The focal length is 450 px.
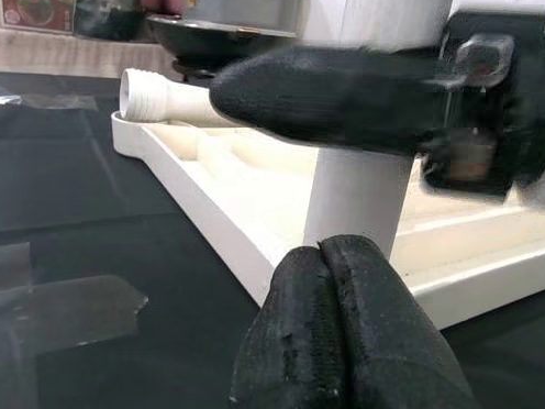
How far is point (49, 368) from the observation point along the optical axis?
0.676ft

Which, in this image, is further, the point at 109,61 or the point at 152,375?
the point at 109,61

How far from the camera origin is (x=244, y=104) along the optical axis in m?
0.142

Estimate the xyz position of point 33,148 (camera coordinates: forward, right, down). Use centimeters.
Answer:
(44.0, -22.9, -5.3)

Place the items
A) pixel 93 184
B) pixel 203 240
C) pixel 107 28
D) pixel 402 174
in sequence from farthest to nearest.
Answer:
pixel 107 28 → pixel 93 184 → pixel 203 240 → pixel 402 174

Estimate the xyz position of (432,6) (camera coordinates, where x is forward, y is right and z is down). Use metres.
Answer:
(0.129, 0.047, -0.058)

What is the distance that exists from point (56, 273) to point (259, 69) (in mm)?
199

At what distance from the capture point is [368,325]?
62 millimetres

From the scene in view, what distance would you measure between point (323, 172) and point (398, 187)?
27 mm

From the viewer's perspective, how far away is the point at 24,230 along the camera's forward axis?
31.0 centimetres

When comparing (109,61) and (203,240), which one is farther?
(109,61)

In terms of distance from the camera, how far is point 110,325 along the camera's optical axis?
0.235 metres

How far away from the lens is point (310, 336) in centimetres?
6.2

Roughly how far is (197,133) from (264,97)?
32.1 centimetres

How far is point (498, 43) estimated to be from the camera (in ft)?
0.370

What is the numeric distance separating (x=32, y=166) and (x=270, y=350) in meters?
0.406

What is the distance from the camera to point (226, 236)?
28.3 cm

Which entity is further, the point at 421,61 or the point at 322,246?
the point at 421,61

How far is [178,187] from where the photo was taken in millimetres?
359

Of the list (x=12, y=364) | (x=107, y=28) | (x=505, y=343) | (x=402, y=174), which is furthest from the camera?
(x=107, y=28)

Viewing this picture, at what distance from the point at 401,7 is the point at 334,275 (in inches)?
3.65

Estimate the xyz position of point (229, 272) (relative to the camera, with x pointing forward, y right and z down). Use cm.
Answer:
(29.0, -2.8, 4.4)

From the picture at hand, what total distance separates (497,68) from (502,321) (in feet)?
0.701
